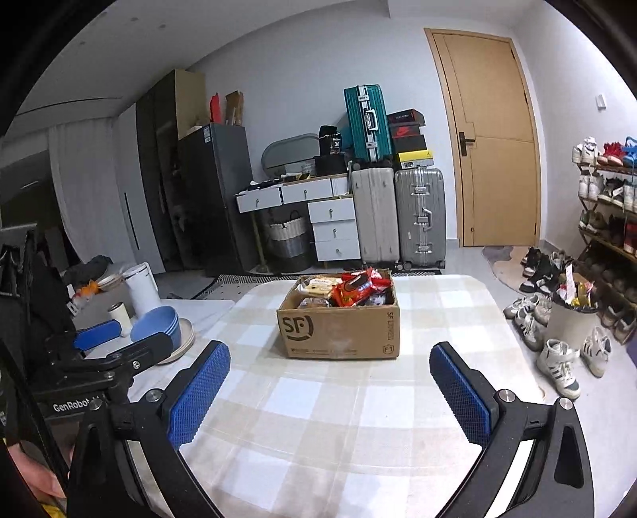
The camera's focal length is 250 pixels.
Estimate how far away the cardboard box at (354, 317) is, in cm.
43.0
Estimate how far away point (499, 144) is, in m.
1.668
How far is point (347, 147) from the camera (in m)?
1.822
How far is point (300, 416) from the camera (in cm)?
34.5
